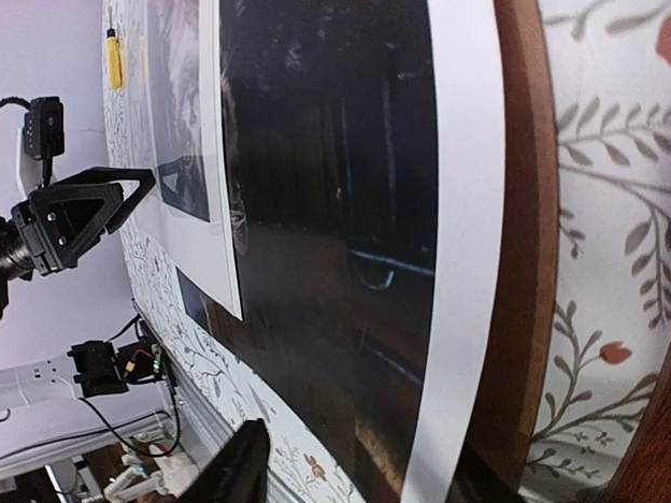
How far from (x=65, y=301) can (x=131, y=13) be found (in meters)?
0.59

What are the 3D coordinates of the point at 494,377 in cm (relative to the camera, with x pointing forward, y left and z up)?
(8.0, -3.9, -3.1)

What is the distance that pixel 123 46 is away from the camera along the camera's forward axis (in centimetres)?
35.3

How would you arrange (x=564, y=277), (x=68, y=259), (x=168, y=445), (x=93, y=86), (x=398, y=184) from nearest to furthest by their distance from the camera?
(x=564, y=277), (x=398, y=184), (x=68, y=259), (x=93, y=86), (x=168, y=445)

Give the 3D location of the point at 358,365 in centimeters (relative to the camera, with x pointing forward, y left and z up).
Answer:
(11.6, -0.8, -3.8)

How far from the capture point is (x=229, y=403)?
0.913 feet

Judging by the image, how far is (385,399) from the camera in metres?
0.11

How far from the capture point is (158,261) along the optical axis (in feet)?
1.18

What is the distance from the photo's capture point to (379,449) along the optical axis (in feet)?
0.38

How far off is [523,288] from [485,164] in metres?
0.03

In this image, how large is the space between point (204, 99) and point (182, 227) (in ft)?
0.35

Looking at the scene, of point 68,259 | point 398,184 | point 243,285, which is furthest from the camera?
point 68,259

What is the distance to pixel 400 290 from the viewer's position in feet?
0.30

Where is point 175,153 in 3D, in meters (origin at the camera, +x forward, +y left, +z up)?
(0.227, 0.108, 0.066)

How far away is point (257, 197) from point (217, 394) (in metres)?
0.23

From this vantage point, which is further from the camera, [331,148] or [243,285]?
[243,285]

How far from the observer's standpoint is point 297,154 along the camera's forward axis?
117 millimetres

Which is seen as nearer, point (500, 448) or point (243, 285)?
point (500, 448)

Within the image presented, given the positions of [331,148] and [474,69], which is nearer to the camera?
[474,69]

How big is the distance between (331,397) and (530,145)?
0.378 feet

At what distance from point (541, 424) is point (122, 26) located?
54.0 centimetres

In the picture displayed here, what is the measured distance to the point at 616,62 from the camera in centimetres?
4.4

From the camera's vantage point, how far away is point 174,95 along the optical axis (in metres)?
0.21
